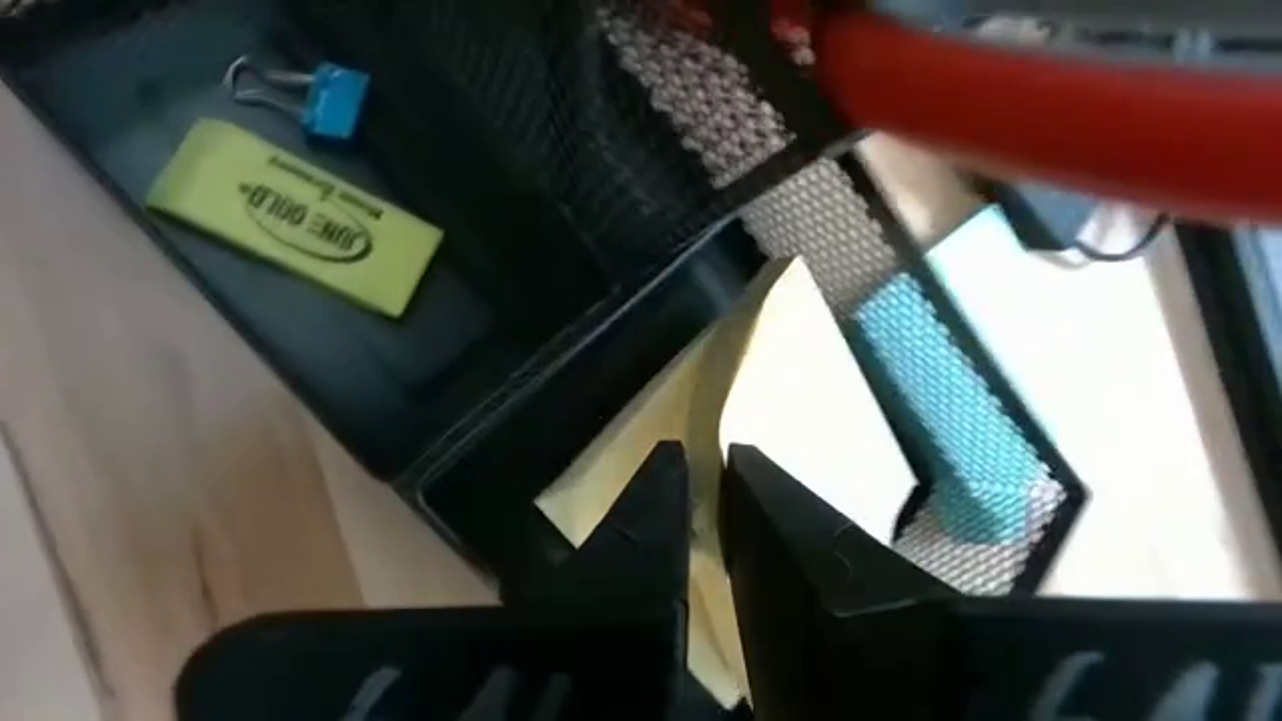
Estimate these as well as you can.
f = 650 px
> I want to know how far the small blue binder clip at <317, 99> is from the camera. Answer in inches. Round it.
~5 inches
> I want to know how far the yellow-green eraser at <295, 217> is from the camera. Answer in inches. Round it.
~5 inches
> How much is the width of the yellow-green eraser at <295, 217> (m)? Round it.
~0.02 meters
